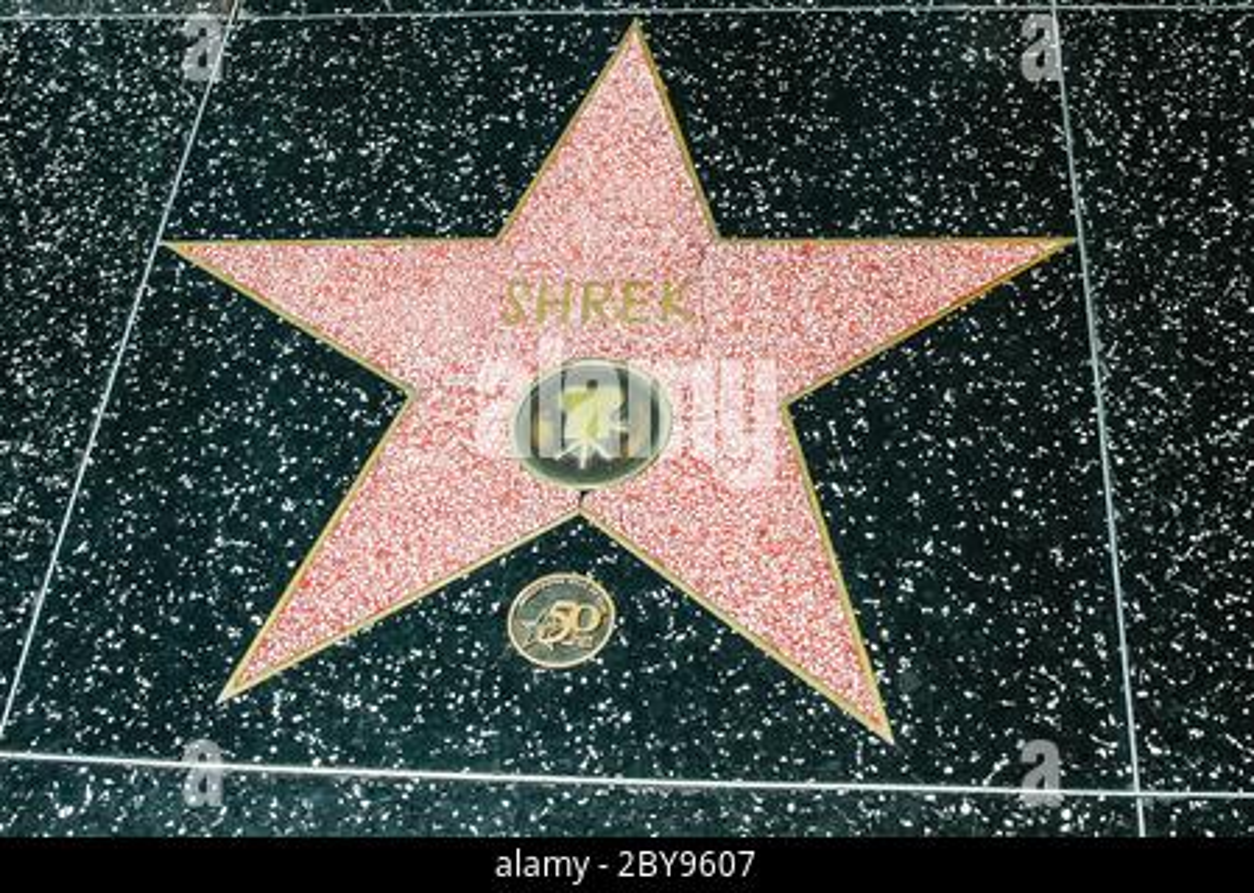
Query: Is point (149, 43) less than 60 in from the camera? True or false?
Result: False.
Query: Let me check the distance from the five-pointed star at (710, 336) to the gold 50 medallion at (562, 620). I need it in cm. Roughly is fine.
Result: That's roughly 33 cm.
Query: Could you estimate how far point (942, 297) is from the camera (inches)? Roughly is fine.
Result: Approximately 73 in.
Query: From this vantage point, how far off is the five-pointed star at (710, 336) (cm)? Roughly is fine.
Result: Close to 184 cm.
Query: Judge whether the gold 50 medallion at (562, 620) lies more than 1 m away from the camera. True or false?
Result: True.
